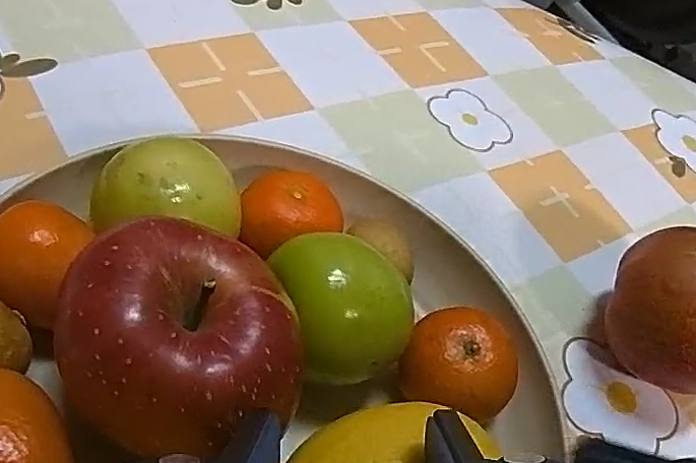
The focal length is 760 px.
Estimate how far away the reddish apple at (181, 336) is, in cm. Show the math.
Physical size ≈ 5.8 cm
Endpoints: (54, 334), (299, 339)
Apparent size = √((299 − 54)² + (339 − 334)²) = 245 px
Depth = focal length × physical size / apparent size = 760 × 5.8 / 245 = 18.0 cm
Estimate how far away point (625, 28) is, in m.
1.398
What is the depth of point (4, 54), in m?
0.282
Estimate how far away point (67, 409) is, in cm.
19.4
